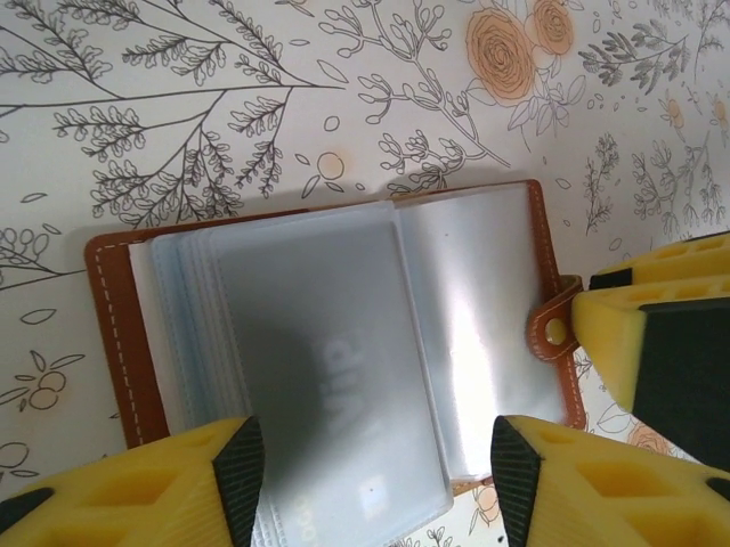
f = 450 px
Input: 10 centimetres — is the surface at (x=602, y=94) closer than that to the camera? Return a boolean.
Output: false
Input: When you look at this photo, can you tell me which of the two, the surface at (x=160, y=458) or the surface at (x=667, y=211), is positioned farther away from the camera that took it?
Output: the surface at (x=667, y=211)
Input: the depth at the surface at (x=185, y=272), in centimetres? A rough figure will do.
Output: 10 centimetres
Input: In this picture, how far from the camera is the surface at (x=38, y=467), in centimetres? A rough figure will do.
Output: 10 centimetres
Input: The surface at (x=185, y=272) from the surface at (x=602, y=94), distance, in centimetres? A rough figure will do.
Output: 21 centimetres
